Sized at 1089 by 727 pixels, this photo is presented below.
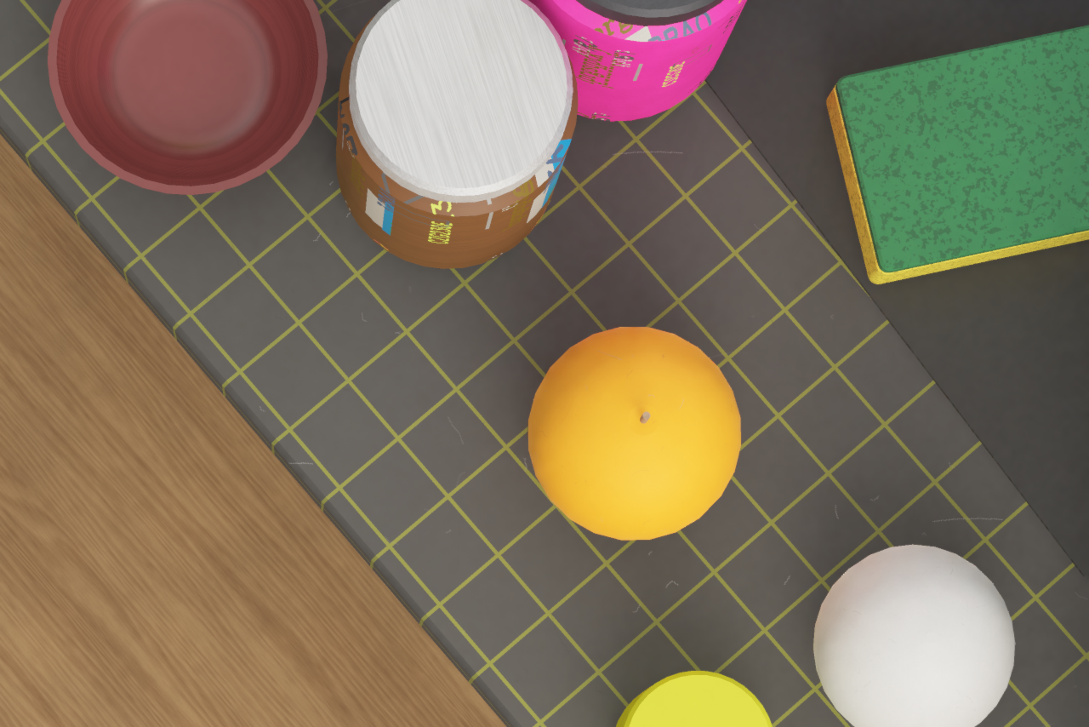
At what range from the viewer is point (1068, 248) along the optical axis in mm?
1262

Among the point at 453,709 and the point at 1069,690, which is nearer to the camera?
the point at 1069,690

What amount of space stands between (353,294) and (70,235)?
677mm

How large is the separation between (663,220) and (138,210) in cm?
18.1

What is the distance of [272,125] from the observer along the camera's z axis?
4.068 ft

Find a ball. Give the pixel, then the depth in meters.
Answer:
[914, 641], 1.172 meters

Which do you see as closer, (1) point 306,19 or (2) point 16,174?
(1) point 306,19

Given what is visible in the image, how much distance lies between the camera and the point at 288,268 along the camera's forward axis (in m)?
1.245

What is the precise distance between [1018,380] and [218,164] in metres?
0.285

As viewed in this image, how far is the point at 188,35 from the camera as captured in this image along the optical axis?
1251 mm

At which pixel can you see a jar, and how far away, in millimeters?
(453, 127), 1135 millimeters

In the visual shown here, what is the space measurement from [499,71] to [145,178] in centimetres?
14.9

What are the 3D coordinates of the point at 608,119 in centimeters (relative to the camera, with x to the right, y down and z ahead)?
(2.2, -8.4, 124.9)

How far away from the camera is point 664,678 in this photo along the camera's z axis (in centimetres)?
119.0

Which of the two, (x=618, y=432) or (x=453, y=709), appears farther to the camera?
(x=453, y=709)

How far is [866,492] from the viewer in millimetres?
1246

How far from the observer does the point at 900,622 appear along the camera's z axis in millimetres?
1174

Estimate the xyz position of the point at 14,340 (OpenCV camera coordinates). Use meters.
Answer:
(-0.275, -0.012, 1.885)

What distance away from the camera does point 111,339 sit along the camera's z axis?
1.889 metres
